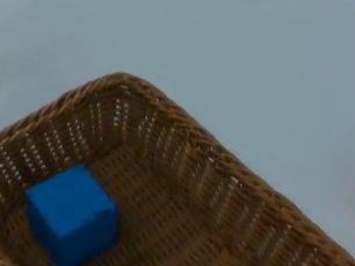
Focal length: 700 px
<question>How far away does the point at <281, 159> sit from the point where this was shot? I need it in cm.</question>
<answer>61.9 centimetres</answer>
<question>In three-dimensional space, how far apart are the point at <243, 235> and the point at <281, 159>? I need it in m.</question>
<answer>0.107 metres</answer>
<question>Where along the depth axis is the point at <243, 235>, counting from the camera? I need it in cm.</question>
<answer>53.7 centimetres</answer>
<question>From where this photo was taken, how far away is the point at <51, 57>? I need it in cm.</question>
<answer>68.2 centimetres</answer>
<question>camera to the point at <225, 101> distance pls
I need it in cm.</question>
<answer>65.9 centimetres</answer>
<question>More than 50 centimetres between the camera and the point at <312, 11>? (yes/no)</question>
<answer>Yes</answer>
